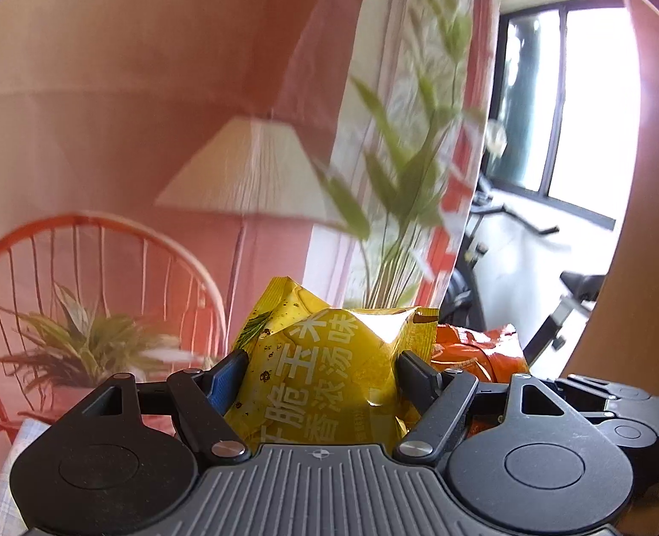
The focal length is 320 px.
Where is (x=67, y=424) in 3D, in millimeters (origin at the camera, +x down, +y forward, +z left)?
(39, 52, 66)

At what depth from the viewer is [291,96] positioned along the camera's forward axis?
359 mm

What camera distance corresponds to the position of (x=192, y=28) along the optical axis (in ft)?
0.85

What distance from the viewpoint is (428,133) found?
0.50 metres

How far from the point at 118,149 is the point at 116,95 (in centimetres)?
6.4

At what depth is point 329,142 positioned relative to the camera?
0.41m

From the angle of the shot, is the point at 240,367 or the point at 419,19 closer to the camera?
the point at 240,367

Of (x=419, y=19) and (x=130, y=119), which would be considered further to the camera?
(x=419, y=19)

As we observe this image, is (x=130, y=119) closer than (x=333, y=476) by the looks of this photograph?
No

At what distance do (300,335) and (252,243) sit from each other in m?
0.31

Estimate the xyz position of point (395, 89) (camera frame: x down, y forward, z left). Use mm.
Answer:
(-279, 435, -105)

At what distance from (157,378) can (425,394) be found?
0.43 meters

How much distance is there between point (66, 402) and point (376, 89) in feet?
2.16

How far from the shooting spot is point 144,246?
0.33 m

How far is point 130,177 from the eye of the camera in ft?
0.97

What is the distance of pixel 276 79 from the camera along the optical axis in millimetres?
340

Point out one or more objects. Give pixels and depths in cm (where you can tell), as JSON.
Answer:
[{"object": "orange bag", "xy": [477, 354]}, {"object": "small potted plant", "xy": [76, 345], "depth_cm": 31.3}, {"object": "orange wire chair", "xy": [93, 264]}, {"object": "yellow snack bag", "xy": [328, 367], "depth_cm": 11.4}, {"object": "floor lamp", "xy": [251, 171], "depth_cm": 37.1}]

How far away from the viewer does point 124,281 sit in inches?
13.03
